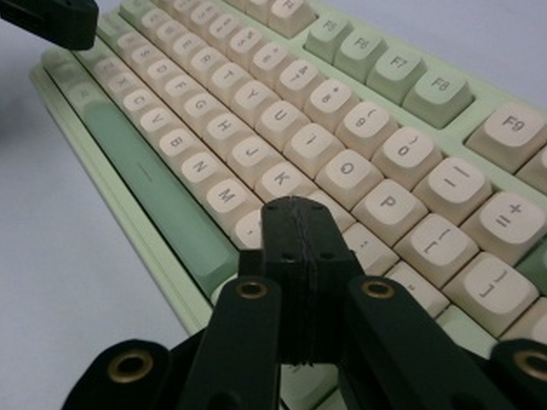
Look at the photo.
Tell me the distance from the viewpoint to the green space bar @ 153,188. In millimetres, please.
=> Roughly 149 millimetres from the viewpoint.
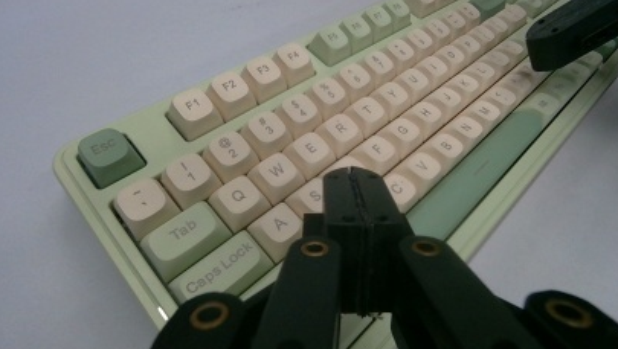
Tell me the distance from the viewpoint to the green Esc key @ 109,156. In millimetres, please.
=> Roughly 125 millimetres from the viewpoint.
